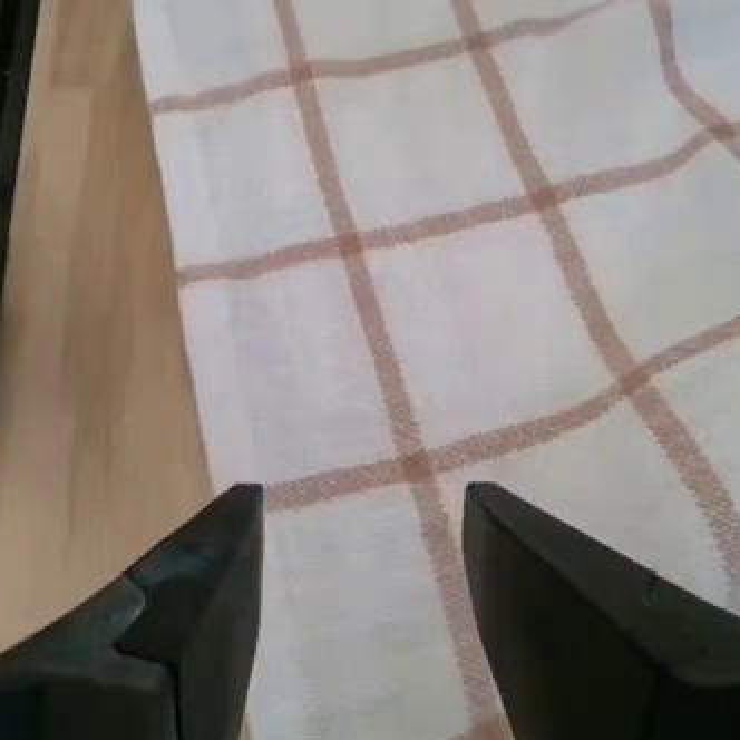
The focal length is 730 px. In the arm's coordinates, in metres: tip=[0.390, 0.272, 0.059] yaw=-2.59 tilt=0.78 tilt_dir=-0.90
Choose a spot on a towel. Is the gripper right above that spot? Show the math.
Towel: pixel (547, 290)
Where the gripper would land: (381, 594)
Offset right in the image ≈ 0.048 m
Offset up in the image ≈ 0.078 m
Image right, in the arm's axes = (cos(yaw), sin(yaw)) = (cos(-2.59), sin(-2.59)) = (-0.852, -0.524)
Image up, in the arm's axes = (-sin(yaw), cos(yaw)) = (0.524, -0.852)
Move = offset right × image right + offset up × image up = 0.048 × (-0.852, -0.524) + 0.078 × (0.524, -0.852) = (0.000, -0.092) m
Target = tip + move = (0.390, 0.272) + (0.000, -0.092) = (0.390, 0.180) m
Distance to move = √(0.000² + (-0.092)²) = 0.092 m
Lined up (within 0.02 m)? 0.092 ≥ 0.02, so no
